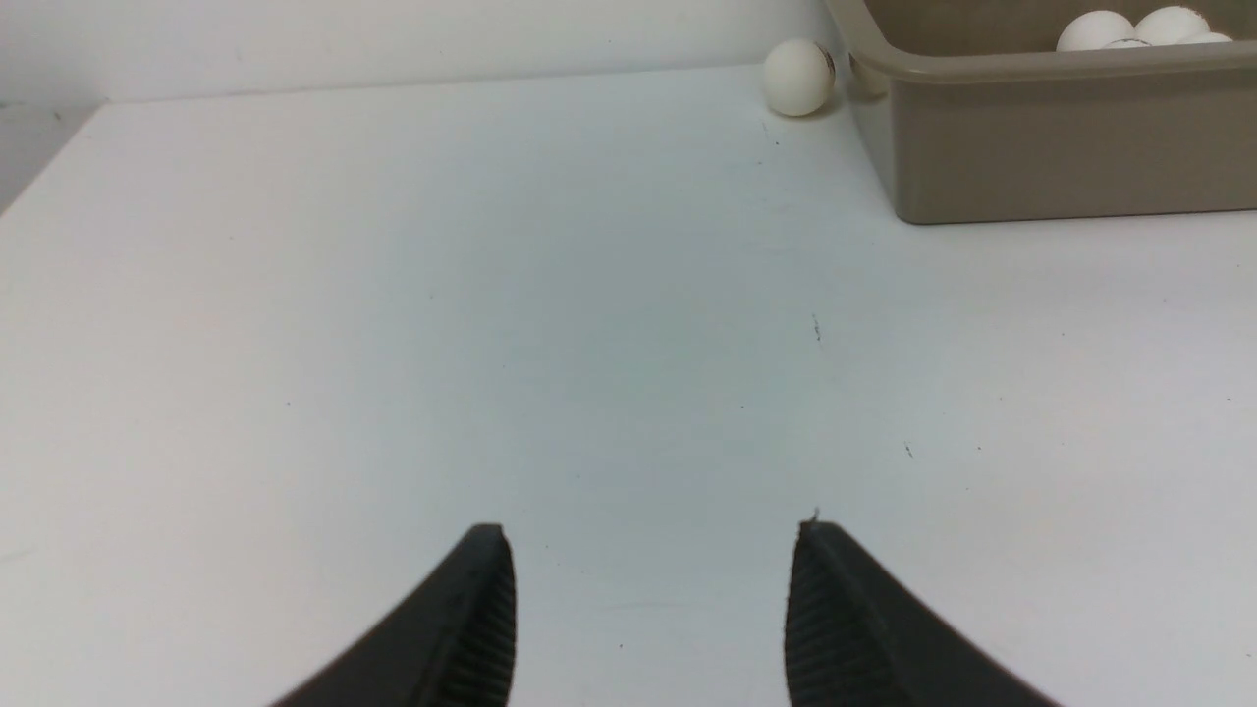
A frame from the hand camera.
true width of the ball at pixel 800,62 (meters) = 0.04
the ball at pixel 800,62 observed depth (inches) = 19
